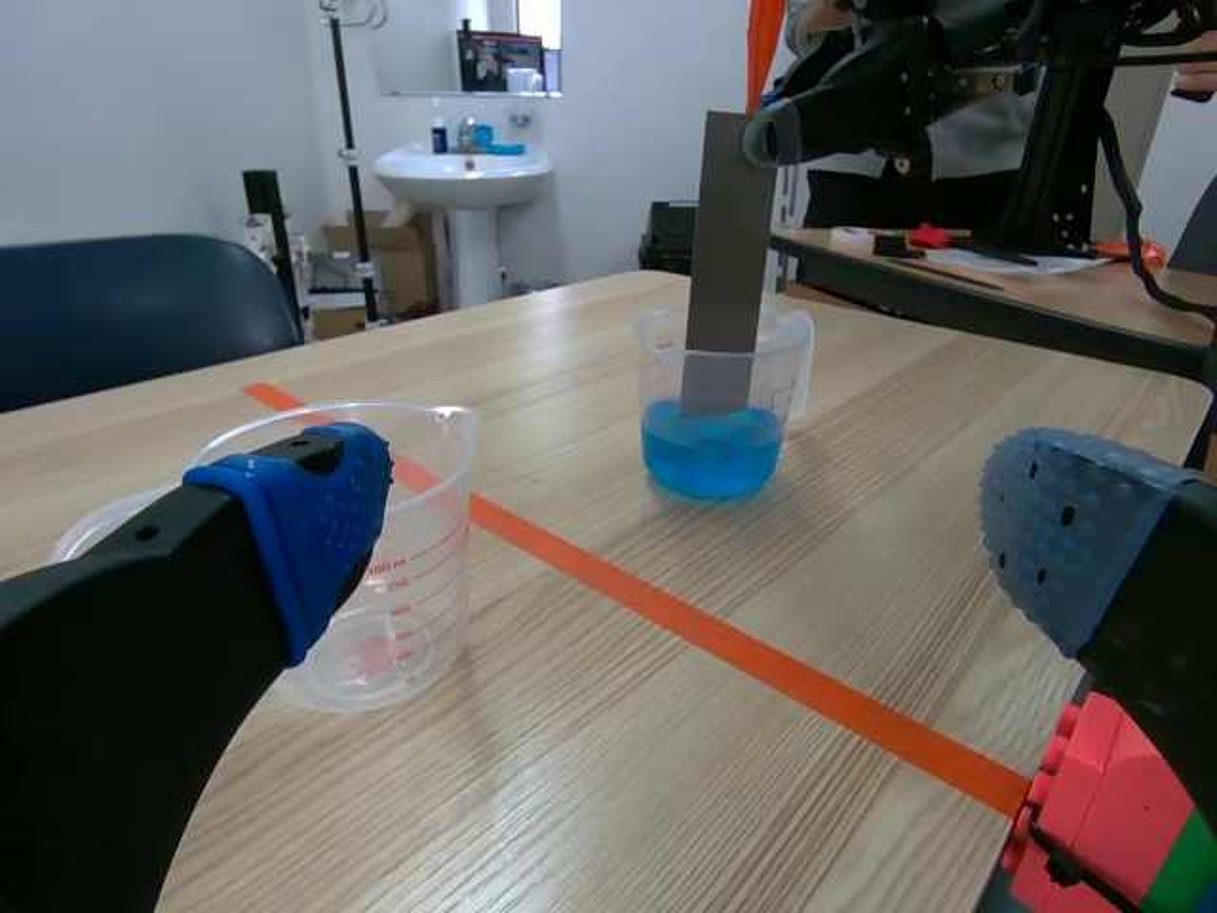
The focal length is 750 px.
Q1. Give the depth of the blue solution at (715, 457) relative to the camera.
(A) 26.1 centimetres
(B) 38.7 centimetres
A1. B

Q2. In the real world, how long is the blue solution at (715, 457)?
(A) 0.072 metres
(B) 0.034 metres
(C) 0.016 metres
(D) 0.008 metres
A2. A

